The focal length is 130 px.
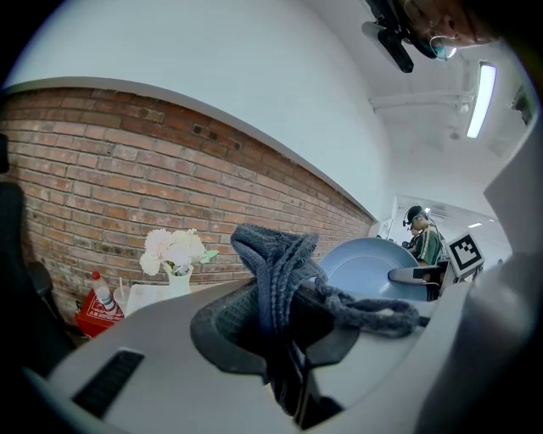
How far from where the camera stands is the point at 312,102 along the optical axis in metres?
0.58

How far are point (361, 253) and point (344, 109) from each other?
3.698ft

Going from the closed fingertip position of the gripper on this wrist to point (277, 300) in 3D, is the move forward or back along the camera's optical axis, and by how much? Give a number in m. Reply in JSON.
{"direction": "back", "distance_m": 0.032}

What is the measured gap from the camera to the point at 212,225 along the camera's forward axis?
60.8 centimetres

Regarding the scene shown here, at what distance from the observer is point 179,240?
0.25 meters

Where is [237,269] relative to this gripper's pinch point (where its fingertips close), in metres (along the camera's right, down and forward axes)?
(-0.220, 0.285, 0.646)

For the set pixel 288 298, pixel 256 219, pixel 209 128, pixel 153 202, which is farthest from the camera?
pixel 256 219

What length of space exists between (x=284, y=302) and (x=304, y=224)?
3.226 ft

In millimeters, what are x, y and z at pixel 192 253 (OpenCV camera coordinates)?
(-166, 79, 238)

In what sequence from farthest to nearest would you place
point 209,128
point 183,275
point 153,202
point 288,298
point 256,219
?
1. point 256,219
2. point 209,128
3. point 153,202
4. point 183,275
5. point 288,298

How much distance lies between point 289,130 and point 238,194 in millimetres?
413

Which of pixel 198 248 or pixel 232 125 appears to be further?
pixel 232 125

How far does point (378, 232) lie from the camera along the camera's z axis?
7.190ft

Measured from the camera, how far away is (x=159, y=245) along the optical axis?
0.21m

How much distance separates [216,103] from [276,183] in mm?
519

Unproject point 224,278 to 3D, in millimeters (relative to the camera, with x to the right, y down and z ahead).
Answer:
(-289, 381, 711)

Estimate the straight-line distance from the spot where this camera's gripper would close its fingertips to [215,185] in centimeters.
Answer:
57.6

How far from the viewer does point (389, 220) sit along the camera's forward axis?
2548mm

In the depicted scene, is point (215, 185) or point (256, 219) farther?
point (256, 219)

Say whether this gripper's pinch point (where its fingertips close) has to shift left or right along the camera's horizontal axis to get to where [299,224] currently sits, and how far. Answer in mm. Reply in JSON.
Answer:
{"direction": "right", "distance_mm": 213}

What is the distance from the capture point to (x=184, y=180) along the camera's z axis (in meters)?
0.49

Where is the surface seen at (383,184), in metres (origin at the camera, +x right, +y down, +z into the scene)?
(1.986, -0.566, 1.815)

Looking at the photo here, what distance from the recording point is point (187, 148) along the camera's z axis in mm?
461

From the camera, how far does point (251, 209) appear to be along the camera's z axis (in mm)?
717

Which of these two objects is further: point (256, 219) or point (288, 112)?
point (256, 219)

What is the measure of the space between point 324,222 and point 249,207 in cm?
82.7

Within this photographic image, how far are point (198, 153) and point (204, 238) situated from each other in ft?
1.33
